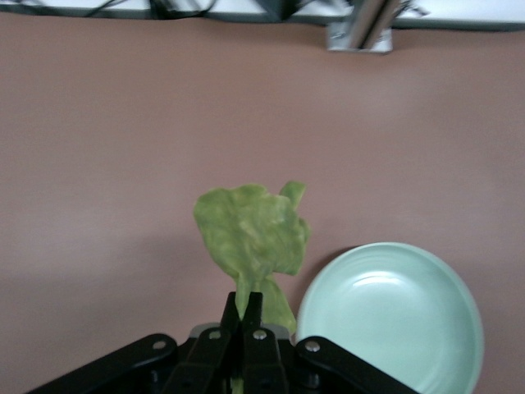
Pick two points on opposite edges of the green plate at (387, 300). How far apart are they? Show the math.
True span ≈ 19.5 cm
Edges: (317, 276), (482, 347)
Span in the image = sqrt((482 - 317)^2 + (347 - 276)^2) = 180 px
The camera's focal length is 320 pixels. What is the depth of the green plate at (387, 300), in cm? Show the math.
Distance = focal length * true span / span in the image = 320 * 19.5 / 180 = 34.7 cm
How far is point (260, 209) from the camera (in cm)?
16.1
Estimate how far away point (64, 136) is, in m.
0.380
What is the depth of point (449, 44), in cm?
43.5
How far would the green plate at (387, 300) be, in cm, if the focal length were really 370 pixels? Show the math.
Distance = focal length * true span / span in the image = 370 * 19.5 / 180 = 40.1 cm
